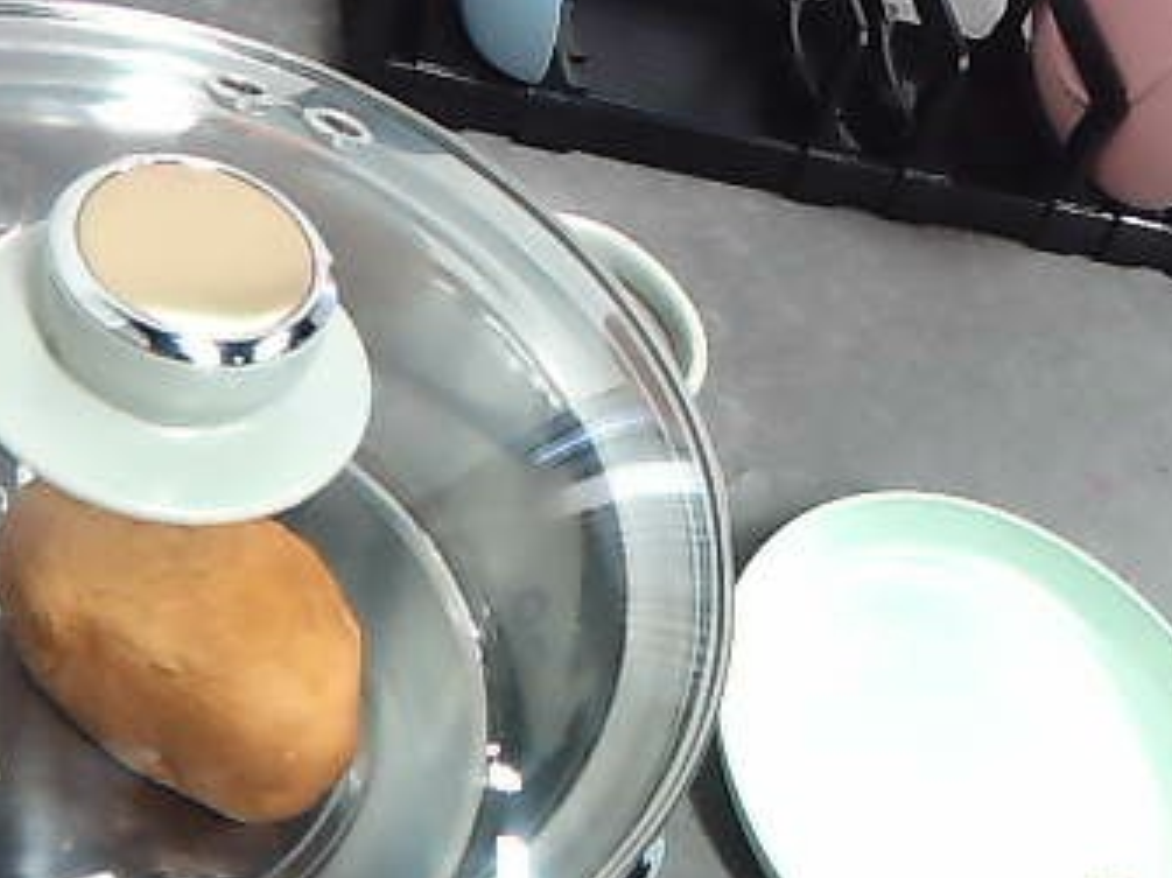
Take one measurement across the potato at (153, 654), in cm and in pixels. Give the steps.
True size ≈ 7.5 cm
Opposite edges: (9, 630), (358, 688)
Size in pixels = √((358 − 9)² + (688 − 630)²) = 354 px
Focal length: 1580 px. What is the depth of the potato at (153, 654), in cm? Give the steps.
Distance = focal length × true size ÷ size in pixels = 1580 × 7.5 ÷ 354 = 33.5 cm
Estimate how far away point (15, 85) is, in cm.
35.7
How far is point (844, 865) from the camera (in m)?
0.49
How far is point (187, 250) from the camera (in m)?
0.26
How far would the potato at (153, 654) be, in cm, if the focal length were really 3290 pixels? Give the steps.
Distance = focal length × true size ÷ size in pixels = 3290 × 7.5 ÷ 354 = 69.7 cm
